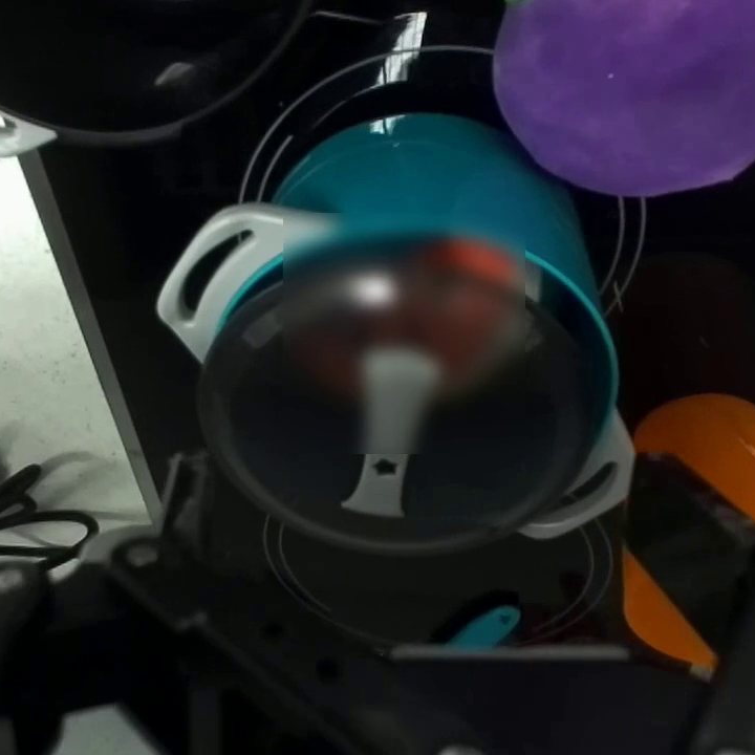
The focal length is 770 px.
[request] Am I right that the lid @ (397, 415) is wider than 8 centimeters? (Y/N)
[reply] Y
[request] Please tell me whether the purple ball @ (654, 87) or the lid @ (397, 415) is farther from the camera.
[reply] lid
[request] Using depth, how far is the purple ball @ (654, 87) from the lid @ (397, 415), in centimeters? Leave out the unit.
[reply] 9.5
